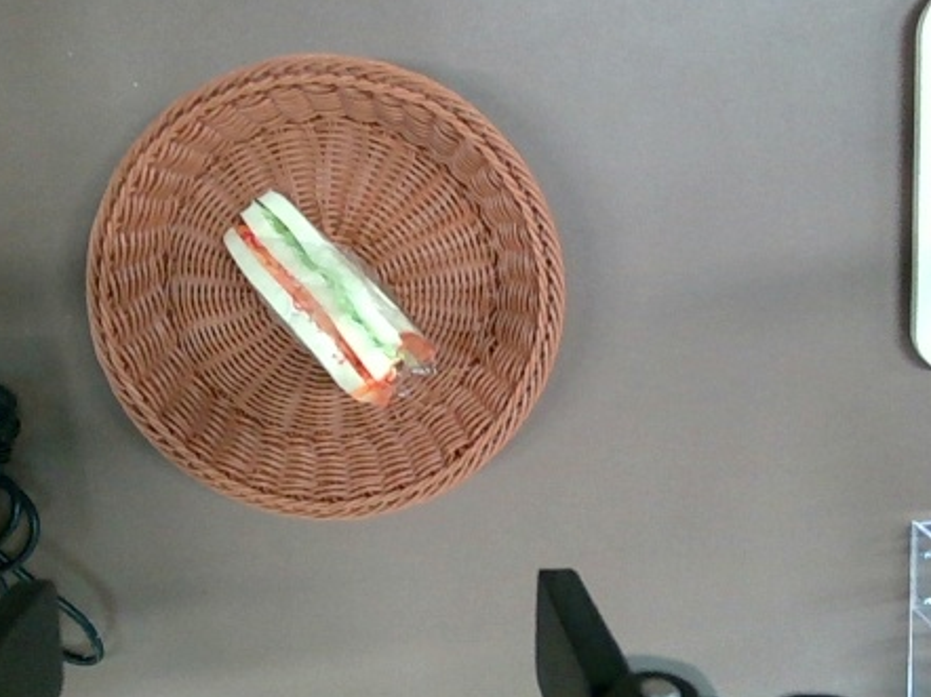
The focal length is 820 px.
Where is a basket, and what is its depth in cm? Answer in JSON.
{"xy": [171, 399], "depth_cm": 53.6}
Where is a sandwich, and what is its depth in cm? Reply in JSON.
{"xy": [331, 300], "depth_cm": 46.1}
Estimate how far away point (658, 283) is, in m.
0.56
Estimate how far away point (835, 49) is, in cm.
53.0
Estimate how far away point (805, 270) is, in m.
0.57
